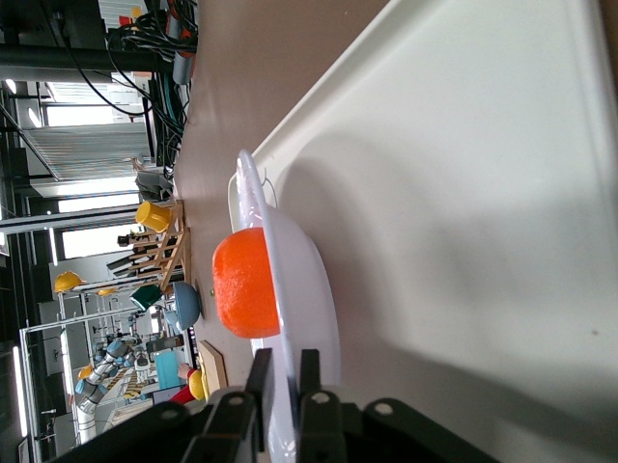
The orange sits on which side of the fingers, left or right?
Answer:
Left
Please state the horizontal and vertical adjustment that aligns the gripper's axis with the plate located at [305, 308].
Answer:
Right 0.8 cm, up 2.6 cm
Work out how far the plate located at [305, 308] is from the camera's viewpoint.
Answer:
16.7 cm
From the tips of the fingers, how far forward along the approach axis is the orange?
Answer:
5.7 cm
